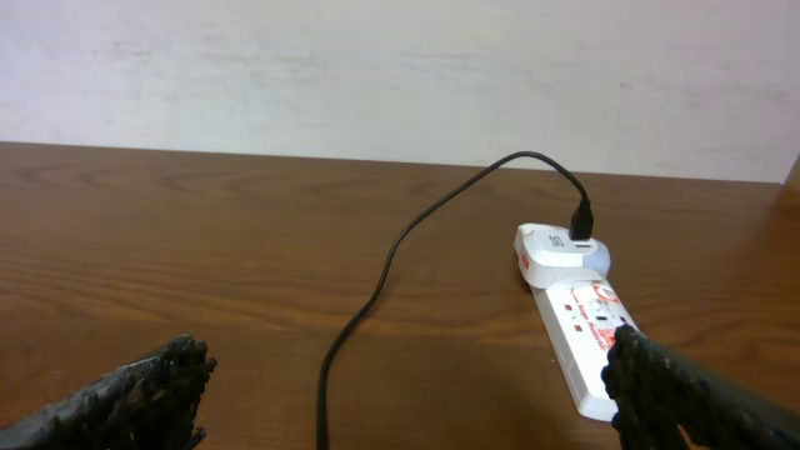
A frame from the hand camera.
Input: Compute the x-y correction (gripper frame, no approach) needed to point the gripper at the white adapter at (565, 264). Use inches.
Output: 5.4 to the right and 3.8 down
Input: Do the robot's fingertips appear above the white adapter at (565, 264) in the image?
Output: no
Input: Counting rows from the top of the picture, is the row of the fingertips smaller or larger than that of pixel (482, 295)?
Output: larger
